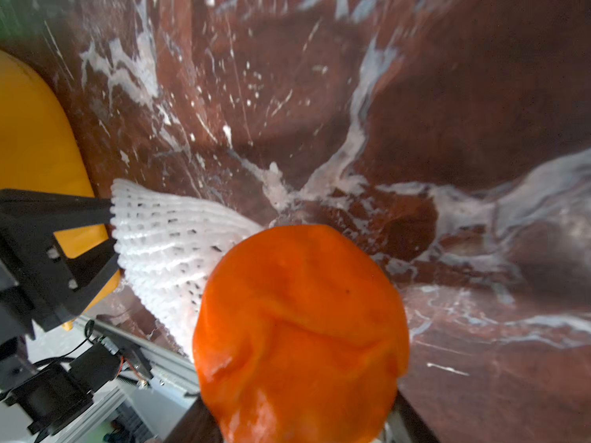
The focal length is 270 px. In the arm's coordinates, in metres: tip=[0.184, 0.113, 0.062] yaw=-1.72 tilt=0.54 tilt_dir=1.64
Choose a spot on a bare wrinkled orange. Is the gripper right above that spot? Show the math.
Bare wrinkled orange: pixel (301, 346)
Spot straight below the gripper: (357, 287)
Offset right in the image ≈ 0.004 m
Offset up in the image ≈ 0.033 m (measured parallel to the ground, though from here the point appears below the landing spot)
Image right, in the arm's axes = (cos(yaw), sin(yaw)) = (cos(-1.72), sin(-1.72)) = (-0.149, -0.989)
Image up, in the arm's axes = (-sin(yaw), cos(yaw)) = (0.989, -0.149)
Move = offset right × image right + offset up × image up = 0.004 × (-0.149, -0.989) + 0.033 × (0.989, -0.149) = (0.032, -0.009) m
New position = tip + move = (0.184, 0.113) + (0.032, -0.009) = (0.216, 0.104) m
Length of the move = √(0.032² + (-0.009)²) = 0.033 m
Lined up (within 0.02 m)? 0.033 ≥ 0.02, so no
